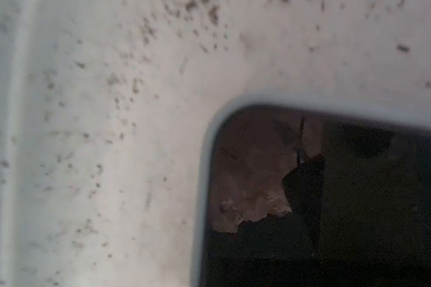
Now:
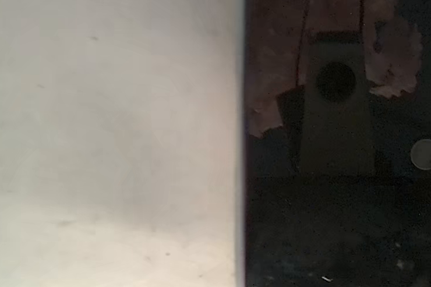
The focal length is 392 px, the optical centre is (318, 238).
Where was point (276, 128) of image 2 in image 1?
moved
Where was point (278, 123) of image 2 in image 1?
moved
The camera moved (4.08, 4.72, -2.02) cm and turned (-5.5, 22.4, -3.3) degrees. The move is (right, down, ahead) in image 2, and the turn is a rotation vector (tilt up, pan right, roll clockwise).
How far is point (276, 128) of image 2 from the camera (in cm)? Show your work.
Match in image 1: it moved, so can't triangulate
Depth: about 11.4 cm
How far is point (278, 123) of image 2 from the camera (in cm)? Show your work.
Match in image 1: it moved, so can't triangulate
Depth: about 11.4 cm
